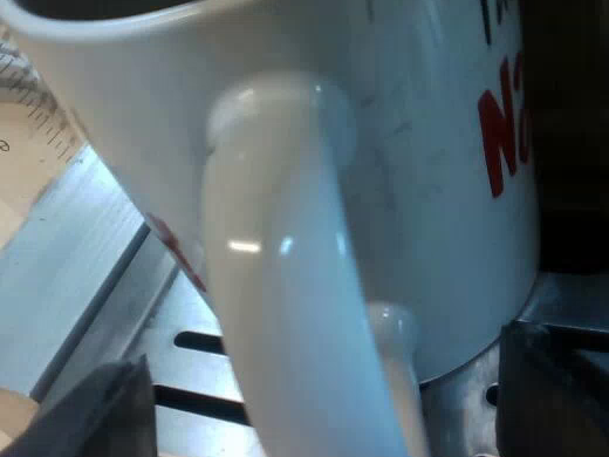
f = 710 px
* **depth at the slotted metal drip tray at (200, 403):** 16.6 centimetres
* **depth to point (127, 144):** 10.7 centimetres
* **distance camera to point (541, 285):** 15.7 centimetres
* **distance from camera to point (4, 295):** 22.3 centimetres
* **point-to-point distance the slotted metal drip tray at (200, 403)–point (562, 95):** 11.7 centimetres
